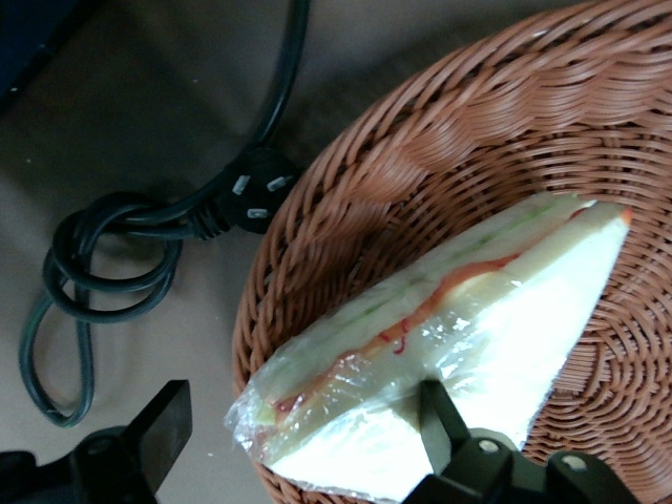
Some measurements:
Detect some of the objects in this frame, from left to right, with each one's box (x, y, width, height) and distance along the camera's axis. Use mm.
- black power cable: [19, 0, 291, 427], 170 mm
- wrapped sandwich: [226, 193, 405, 309], 126 mm
- brown wicker basket: [234, 0, 438, 503], 147 mm

